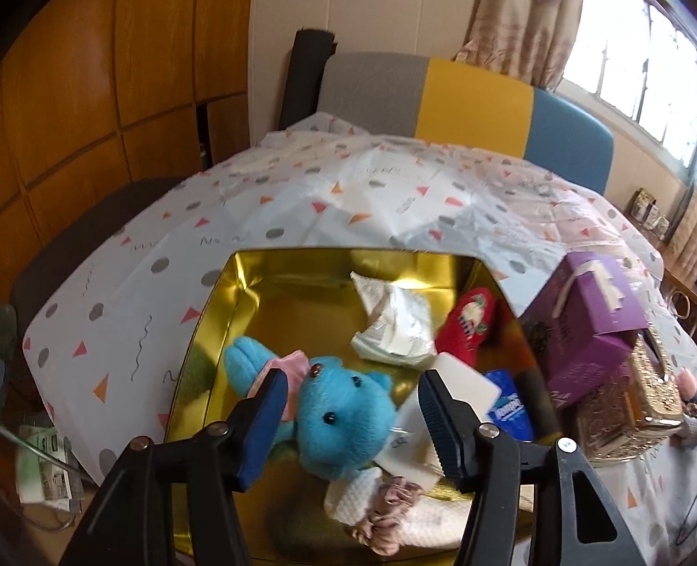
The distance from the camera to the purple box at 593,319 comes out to 14 centimetres.
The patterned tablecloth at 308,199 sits 46 centimetres from the camera.
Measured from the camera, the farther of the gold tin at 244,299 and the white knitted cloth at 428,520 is the gold tin.
